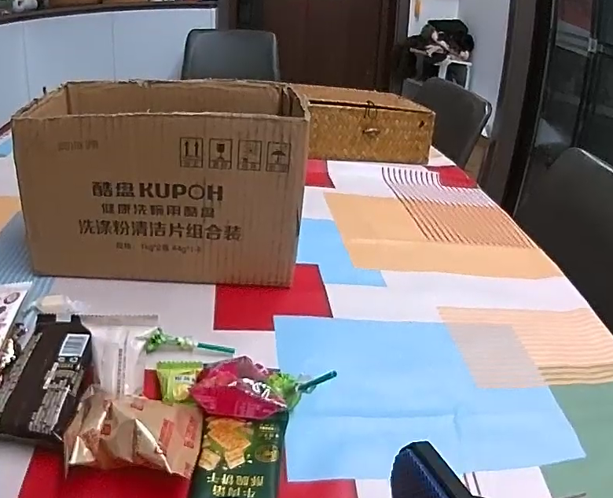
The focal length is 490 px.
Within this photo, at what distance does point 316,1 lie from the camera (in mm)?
2457

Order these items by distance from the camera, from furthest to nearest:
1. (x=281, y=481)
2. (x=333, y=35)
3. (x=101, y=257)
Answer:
(x=333, y=35) → (x=101, y=257) → (x=281, y=481)

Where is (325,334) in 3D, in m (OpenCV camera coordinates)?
(0.016, 0.067, 0.382)

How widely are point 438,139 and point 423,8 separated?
1761 mm

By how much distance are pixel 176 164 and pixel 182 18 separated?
6.374 feet

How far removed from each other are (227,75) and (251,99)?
4.905 ft

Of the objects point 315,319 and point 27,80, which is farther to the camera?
point 27,80

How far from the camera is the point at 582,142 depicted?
1639mm

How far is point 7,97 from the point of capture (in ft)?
5.738

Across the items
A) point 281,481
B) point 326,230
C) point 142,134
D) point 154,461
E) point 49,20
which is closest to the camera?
point 154,461

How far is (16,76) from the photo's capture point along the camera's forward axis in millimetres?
1820

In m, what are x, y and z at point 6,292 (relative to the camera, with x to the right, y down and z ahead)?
(-0.224, 0.029, 0.314)

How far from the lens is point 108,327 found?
28.2 cm

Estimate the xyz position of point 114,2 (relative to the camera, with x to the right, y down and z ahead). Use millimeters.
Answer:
(-823, -1183, 1938)

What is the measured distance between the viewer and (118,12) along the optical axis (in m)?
1.907

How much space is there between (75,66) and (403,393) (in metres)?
2.219

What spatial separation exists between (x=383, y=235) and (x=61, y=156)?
35.4 centimetres

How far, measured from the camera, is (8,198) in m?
0.542

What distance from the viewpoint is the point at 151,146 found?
1.137 feet

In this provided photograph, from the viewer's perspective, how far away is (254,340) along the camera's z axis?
36.2 cm

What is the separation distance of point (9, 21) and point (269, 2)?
1358mm

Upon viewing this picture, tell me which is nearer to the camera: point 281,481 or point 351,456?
point 281,481
